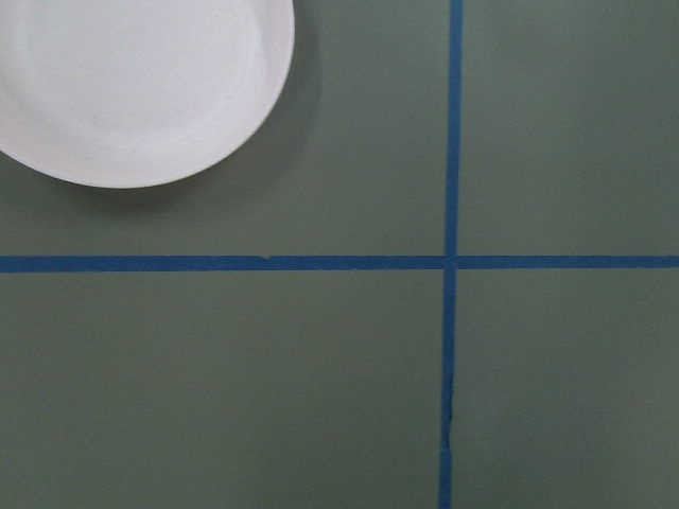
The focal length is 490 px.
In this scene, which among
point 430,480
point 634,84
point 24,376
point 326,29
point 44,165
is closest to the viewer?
point 44,165

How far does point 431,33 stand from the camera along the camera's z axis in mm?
356

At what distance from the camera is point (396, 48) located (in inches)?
13.77

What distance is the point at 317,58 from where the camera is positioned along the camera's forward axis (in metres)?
0.336

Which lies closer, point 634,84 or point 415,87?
point 415,87

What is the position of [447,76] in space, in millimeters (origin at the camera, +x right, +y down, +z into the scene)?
(79, -131, 359)

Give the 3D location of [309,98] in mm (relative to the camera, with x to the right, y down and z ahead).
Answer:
(-21, -108, 335)

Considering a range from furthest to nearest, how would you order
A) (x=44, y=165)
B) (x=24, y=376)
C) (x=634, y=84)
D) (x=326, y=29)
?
(x=634, y=84) > (x=326, y=29) > (x=24, y=376) > (x=44, y=165)

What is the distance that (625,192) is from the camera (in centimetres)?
39.6

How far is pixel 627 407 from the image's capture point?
0.400 m

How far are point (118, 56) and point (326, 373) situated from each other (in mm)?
243

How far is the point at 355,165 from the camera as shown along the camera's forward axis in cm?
34.4

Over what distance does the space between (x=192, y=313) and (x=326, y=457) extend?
13.6cm

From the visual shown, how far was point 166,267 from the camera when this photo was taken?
1.038 feet

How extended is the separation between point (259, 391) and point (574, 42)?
0.355m

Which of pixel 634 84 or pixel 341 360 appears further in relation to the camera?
pixel 634 84

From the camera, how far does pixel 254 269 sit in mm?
329

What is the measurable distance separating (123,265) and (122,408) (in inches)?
3.58

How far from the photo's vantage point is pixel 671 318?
0.408 meters

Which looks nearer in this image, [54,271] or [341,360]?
[54,271]

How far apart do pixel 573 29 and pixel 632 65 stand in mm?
61

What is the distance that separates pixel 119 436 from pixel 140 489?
38 millimetres

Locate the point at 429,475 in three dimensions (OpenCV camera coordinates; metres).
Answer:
(0.066, 0.161, 0.361)
